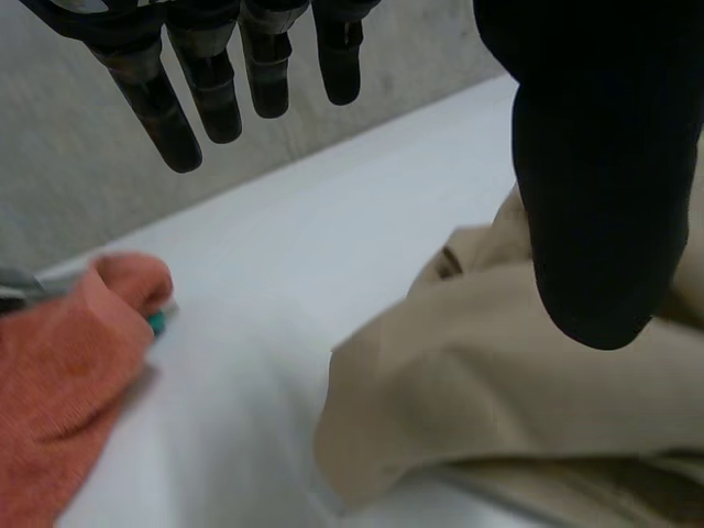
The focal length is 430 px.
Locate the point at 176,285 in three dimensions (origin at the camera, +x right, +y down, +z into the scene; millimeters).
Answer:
(-182, 18, 445)

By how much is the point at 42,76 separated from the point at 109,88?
0.075 metres

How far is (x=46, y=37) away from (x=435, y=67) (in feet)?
2.056

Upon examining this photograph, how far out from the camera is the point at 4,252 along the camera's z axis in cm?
58.9

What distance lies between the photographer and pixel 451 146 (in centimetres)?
57.9

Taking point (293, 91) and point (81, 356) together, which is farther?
point (293, 91)

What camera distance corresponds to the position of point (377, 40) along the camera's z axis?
0.758m

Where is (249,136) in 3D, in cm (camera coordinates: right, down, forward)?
(-16.9, -21.4, 70.3)

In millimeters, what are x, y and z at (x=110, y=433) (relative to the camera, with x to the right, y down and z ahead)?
(-171, 118, 302)

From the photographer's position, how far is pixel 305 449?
0.248 metres

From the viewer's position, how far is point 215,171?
694 millimetres

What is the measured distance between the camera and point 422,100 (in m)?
0.845

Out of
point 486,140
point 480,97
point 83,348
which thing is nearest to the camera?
point 83,348

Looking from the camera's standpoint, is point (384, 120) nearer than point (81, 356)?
No

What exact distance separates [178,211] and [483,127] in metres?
0.482

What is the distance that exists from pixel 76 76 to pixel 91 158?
0.107m

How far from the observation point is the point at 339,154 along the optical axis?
71.3cm

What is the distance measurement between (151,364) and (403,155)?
42.0cm

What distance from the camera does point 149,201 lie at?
0.659 m

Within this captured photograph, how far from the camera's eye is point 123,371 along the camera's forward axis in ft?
1.002

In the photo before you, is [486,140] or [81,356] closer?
[81,356]

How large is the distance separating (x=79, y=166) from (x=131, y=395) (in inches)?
16.55

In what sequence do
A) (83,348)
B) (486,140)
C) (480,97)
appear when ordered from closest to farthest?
(83,348) → (486,140) → (480,97)
